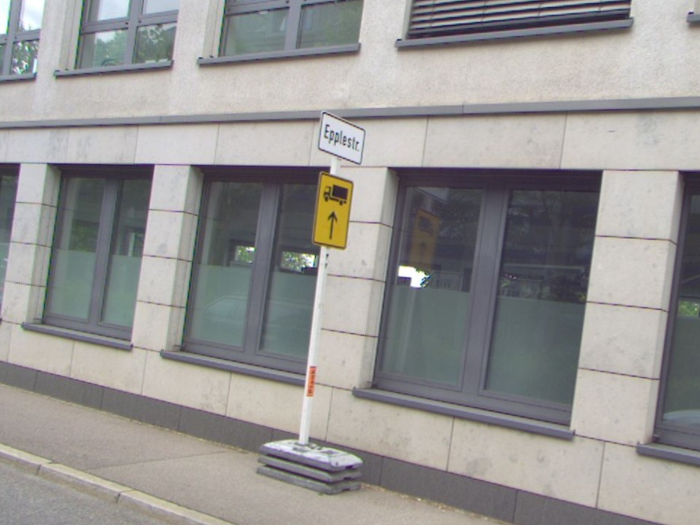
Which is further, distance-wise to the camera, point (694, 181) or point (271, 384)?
point (271, 384)

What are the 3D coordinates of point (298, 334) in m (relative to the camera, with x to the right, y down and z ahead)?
(-0.50, 0.69, 7.88)

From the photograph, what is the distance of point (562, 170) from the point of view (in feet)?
20.5

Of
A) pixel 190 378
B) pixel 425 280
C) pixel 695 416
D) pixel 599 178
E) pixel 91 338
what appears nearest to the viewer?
pixel 695 416

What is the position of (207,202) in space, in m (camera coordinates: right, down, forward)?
(-1.54, -0.62, 9.08)

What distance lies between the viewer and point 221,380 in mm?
8193

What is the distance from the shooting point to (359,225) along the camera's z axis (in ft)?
23.9

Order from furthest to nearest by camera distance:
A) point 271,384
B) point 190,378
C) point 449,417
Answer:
1. point 190,378
2. point 271,384
3. point 449,417

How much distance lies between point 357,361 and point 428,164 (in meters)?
1.83

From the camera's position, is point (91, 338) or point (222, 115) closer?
point (222, 115)

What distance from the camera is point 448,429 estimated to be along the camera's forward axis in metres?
6.44

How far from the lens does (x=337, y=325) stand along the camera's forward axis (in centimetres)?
735

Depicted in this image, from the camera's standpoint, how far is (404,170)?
726 cm

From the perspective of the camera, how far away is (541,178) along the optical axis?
643cm

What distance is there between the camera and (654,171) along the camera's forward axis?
18.3 ft

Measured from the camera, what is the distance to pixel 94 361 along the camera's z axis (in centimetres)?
958

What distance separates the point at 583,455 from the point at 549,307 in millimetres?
1245

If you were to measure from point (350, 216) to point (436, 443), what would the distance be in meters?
2.08

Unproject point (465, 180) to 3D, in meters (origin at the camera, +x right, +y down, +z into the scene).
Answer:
(1.03, -0.70, 6.88)

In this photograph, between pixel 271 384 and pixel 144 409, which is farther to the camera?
pixel 144 409

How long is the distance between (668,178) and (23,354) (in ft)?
27.1

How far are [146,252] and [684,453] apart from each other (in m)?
6.29

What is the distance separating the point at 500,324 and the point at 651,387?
1.52 meters
